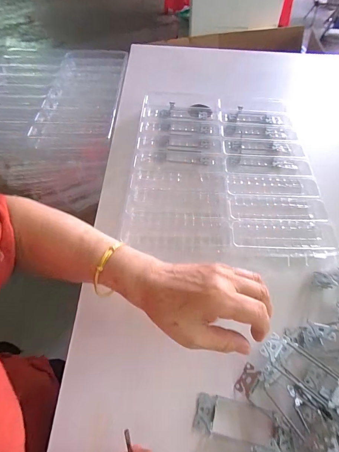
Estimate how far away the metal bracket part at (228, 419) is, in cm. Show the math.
Edges: (195, 411), (273, 429)
Physical span ~ 8.9 cm
Apparent span = sqrt((273 - 195)**2 + (429 - 411)**2) = 80 px
Focal length ~ 270 px
Distance = focal length * physical span / apparent span = 270 * 8.9 / 80 = 30.0 cm
